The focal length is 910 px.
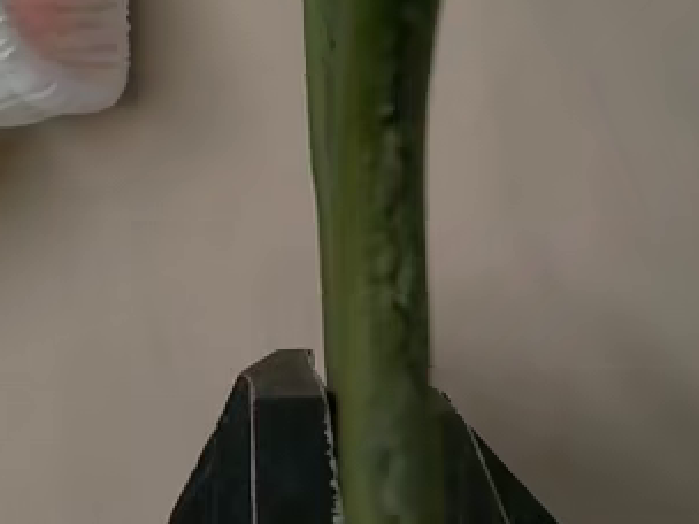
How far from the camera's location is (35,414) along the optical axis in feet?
0.496

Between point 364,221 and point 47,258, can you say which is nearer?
point 364,221

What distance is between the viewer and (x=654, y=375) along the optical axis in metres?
0.118

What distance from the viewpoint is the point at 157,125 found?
141 millimetres

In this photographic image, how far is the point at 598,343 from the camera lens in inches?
4.75

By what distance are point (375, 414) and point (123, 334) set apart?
0.299ft

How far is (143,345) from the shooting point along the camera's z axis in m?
0.142

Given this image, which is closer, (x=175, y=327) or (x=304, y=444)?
(x=304, y=444)

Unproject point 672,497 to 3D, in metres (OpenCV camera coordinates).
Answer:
(0.040, 0.030, 0.117)

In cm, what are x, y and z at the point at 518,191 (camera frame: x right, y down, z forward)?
(2.2, -0.9, 12.4)

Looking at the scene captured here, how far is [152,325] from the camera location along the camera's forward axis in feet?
0.464

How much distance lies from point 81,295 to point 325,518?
0.093 meters

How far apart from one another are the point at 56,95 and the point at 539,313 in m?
0.077

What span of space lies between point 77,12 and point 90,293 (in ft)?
0.143

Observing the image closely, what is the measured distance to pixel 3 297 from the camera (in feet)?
0.502

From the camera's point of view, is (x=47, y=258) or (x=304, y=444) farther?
(x=47, y=258)

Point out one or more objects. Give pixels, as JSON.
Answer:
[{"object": "wire hanger", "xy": [382, 127]}]

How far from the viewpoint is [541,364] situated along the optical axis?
0.403 feet
